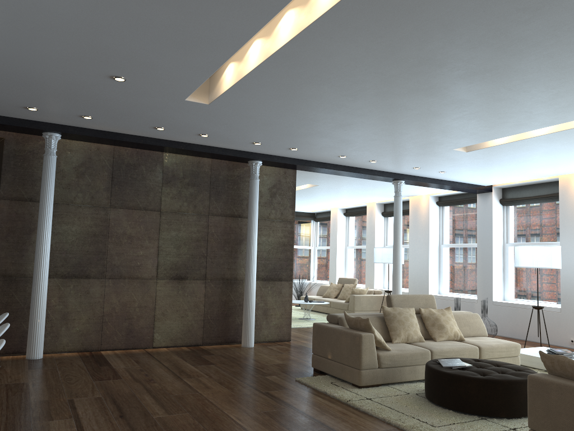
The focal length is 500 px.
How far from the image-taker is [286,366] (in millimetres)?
6337

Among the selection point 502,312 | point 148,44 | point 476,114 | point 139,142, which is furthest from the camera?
point 502,312

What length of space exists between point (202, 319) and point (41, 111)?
3.67 metres

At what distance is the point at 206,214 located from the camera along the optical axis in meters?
7.75

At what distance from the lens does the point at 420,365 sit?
5638 millimetres

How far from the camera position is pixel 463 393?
4.46 metres

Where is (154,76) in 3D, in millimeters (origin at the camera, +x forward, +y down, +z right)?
(4628, -1292, -1234)

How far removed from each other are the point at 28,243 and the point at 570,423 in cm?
631

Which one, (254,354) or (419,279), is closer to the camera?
(254,354)

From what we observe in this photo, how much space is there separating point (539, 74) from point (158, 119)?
4.14 m

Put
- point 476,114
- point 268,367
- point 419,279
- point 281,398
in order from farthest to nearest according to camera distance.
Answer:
point 419,279
point 268,367
point 476,114
point 281,398

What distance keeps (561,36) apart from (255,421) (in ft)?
12.4

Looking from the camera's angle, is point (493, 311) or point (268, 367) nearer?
point (268, 367)

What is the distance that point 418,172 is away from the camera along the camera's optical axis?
8889 mm

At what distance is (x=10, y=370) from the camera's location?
18.4ft

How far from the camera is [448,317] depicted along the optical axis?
21.3ft

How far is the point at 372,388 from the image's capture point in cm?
527

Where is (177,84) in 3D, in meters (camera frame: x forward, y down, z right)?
(4.82, -1.27, -1.06)

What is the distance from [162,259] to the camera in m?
7.38

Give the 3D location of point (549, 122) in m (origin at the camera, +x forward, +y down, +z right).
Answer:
(5.63, -1.06, 2.97)

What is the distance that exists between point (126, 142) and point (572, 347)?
801 centimetres

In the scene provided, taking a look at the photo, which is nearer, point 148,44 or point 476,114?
point 148,44

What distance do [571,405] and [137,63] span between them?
4.21 metres
